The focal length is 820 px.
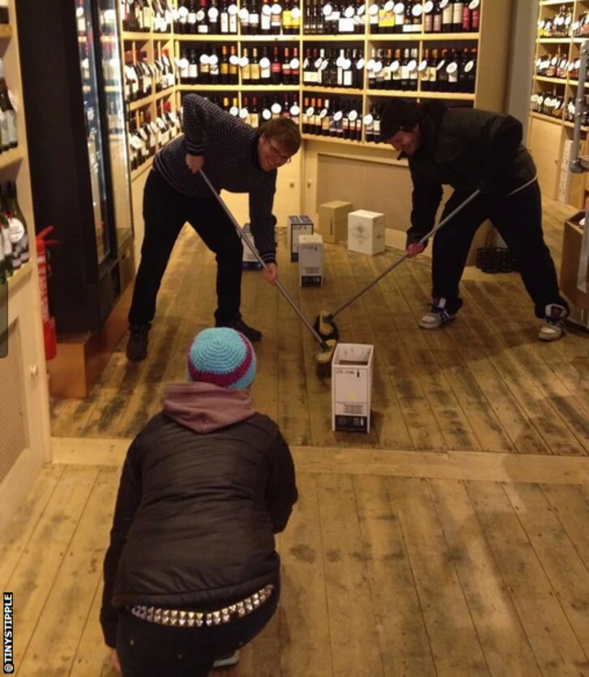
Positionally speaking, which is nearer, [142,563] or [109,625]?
[142,563]

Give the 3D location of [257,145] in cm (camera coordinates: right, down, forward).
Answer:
(-19, -98, 415)

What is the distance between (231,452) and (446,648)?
1019 mm

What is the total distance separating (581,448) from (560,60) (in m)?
6.86

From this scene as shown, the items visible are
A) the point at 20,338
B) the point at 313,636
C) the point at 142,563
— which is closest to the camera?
the point at 142,563

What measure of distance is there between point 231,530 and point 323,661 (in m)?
0.81

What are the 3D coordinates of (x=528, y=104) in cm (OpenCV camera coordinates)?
(171, -171, 601)

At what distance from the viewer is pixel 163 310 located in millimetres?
5387

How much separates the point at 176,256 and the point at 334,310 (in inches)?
77.9

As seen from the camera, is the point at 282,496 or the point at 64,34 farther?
the point at 64,34

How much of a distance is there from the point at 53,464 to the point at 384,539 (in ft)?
4.52

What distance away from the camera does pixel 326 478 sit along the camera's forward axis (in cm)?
324

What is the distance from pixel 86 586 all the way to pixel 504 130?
319 centimetres

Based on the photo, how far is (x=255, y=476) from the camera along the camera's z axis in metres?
1.76

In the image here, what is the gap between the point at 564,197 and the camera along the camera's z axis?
9.02 meters

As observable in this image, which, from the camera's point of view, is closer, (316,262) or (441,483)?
(441,483)

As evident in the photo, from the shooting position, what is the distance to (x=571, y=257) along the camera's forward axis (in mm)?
5340

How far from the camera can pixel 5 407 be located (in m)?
2.89

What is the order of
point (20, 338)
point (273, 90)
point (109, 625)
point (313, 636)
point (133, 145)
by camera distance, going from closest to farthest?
point (109, 625) → point (313, 636) → point (20, 338) → point (133, 145) → point (273, 90)

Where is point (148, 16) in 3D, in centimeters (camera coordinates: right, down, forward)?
(-111, -245, 626)

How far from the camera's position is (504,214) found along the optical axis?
4.70 meters

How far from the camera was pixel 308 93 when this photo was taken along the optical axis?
747cm

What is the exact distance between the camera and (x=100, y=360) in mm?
4266
